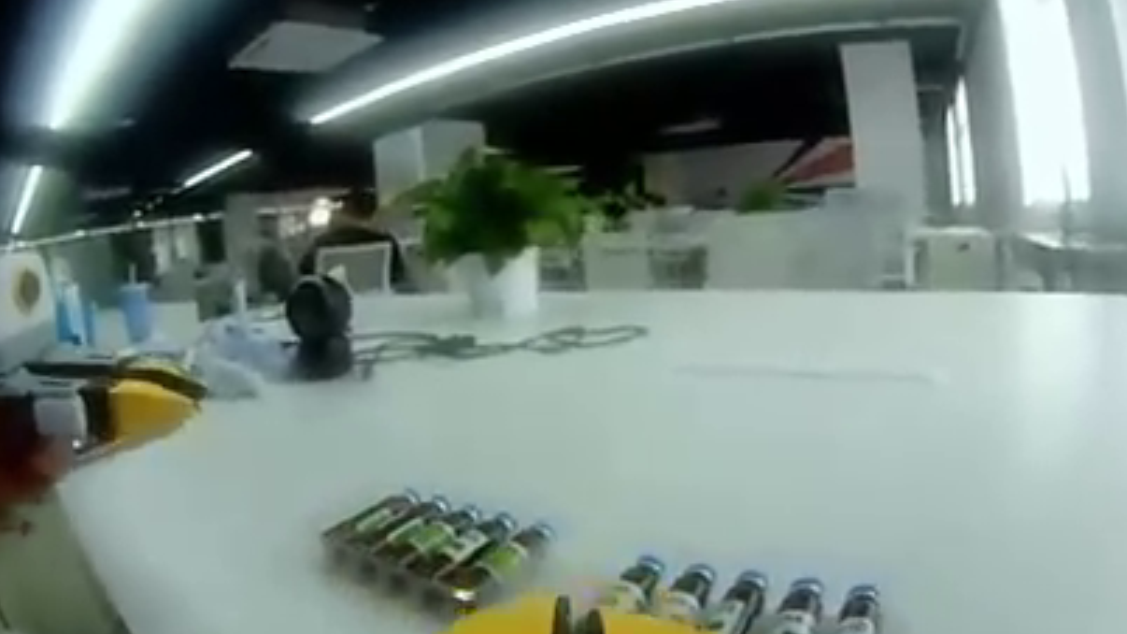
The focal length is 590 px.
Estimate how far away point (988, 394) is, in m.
0.44
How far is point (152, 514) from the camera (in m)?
0.34
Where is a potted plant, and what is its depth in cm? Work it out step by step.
Pixel: (500, 208)
Endpoints: (452, 268), (563, 174)
Apparent size = sqrt((563 - 452)**2 + (268 - 174)**2) = 145 px
Physical size ~ 27.6 cm
Distance from the camera = focal length * physical size / apparent size = 590 * 27.6 / 145 = 112.3 cm
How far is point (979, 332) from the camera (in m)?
0.66
